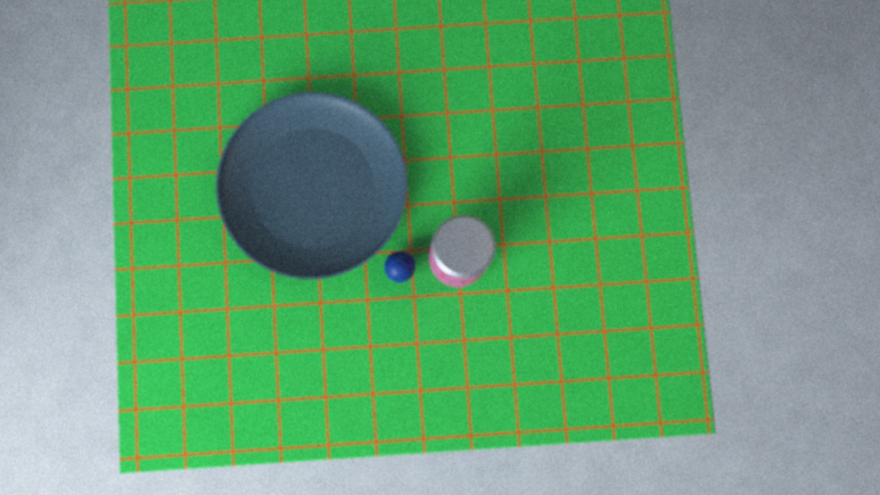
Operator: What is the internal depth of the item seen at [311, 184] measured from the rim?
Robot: ~21 millimeters.
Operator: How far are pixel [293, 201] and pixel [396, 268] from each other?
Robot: ~166 millimeters.
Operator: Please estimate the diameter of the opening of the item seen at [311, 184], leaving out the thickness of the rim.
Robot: ~237 millimeters.
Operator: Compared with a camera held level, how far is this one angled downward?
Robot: ~81 deg.
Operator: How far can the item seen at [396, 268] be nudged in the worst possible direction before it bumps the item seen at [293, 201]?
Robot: ~12 millimeters.
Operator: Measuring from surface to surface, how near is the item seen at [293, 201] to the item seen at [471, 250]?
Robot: ~50 millimeters.
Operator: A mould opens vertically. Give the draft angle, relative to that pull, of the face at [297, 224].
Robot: ~90 deg.
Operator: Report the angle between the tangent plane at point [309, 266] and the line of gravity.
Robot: ~66 deg.
